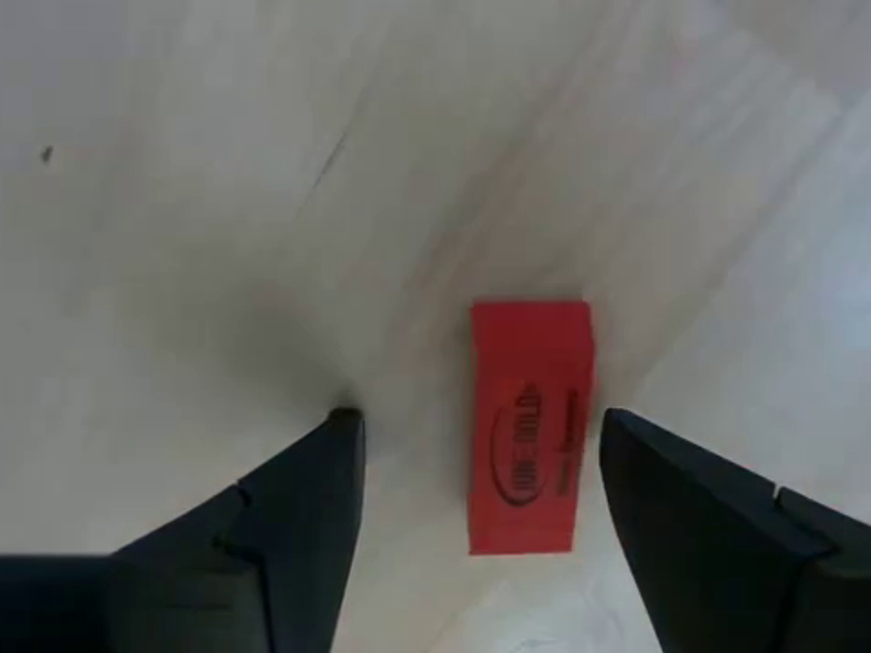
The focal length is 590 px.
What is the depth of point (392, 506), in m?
0.116
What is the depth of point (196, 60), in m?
0.085
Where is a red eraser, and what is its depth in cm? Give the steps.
Location: (530, 334)
Opposite edges: (475, 427), (584, 429)
Size in pixels = √((584 − 475)² + (429 − 427)²) = 109 px
Actual size ≈ 1.9 cm
Depth = focal length × actual size / size in pixels = 590 × 1.9 / 109 = 10.3 cm
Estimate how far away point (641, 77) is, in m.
0.090
